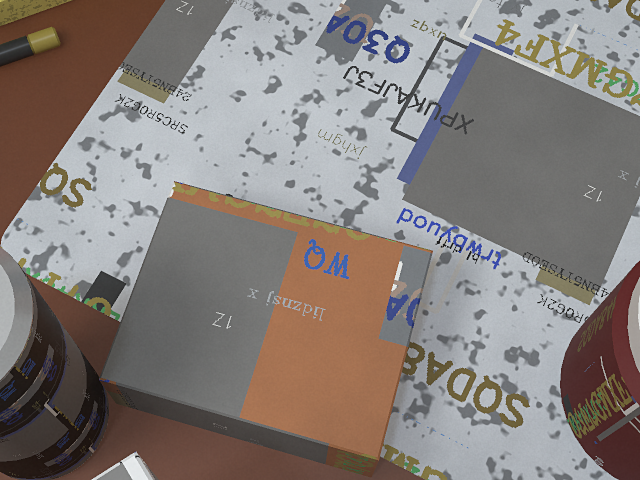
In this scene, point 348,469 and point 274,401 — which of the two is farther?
point 348,469

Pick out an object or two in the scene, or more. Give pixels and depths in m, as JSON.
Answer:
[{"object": "box", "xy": [268, 328], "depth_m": 0.377}]

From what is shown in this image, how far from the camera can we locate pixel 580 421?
1.268 feet

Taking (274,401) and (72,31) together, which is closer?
(274,401)

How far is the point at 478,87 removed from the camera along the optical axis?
46.6 cm

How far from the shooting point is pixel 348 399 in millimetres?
367

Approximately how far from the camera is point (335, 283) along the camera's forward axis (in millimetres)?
384

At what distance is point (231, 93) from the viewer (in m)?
0.462

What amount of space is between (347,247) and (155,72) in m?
0.141

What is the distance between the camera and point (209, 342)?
1.228 ft

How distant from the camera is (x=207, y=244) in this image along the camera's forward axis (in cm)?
38.9

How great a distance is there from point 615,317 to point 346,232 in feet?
0.355

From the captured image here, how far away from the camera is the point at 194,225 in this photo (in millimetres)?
392

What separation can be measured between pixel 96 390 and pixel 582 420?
0.186 m

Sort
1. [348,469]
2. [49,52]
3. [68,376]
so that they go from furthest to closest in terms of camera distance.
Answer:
[49,52] → [348,469] → [68,376]

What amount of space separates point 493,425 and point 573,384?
3.9cm

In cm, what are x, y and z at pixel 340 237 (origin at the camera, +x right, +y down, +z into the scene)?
(0.8, -0.1, 39.2)

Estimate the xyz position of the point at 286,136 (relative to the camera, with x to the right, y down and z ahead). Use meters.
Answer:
(-0.015, -0.047, 0.454)
